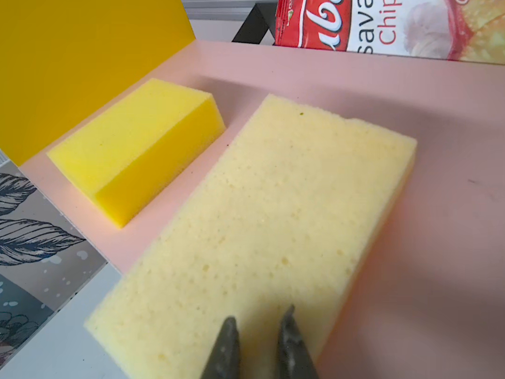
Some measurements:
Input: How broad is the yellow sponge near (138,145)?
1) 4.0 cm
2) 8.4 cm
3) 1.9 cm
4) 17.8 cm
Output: 2
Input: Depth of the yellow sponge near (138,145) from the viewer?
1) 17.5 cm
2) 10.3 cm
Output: 1
